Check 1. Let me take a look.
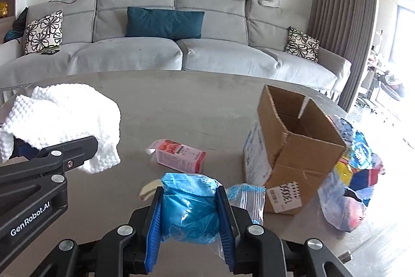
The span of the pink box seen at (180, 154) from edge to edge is 4.0 centimetres.
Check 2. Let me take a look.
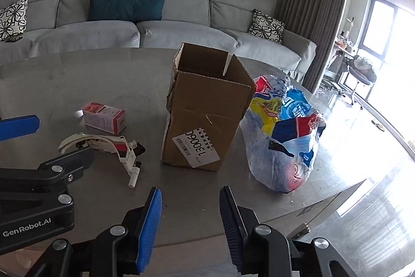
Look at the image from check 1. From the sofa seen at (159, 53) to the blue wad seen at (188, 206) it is 126.7 centimetres.
